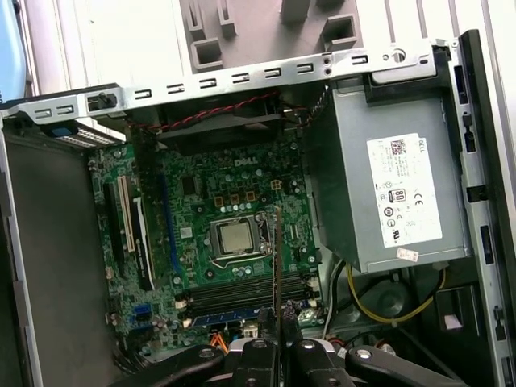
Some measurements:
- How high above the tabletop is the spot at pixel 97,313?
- About 3.5 cm
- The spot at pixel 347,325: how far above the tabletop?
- About 0.0 cm
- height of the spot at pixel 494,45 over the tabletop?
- About 0.0 cm
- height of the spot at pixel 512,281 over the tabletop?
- About 16.4 cm
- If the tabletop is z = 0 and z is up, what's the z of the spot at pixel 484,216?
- About 16.0 cm
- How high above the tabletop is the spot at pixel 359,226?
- About 15.0 cm
